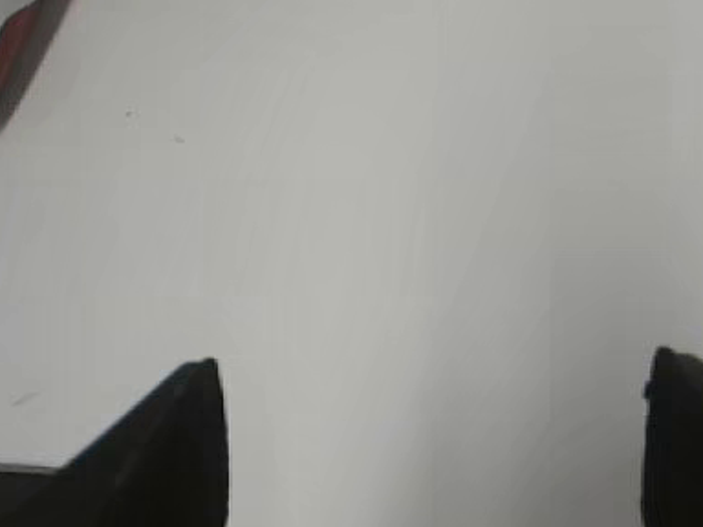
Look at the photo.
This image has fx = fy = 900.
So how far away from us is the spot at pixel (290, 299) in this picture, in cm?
36.4 centimeters.

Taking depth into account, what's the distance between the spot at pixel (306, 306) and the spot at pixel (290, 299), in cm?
0.7 centimeters.

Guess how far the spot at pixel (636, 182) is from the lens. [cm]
36.5 centimeters.

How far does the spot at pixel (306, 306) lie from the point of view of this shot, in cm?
36.2 centimeters.

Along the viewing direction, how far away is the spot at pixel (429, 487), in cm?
32.7 centimeters.

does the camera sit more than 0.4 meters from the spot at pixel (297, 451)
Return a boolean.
False

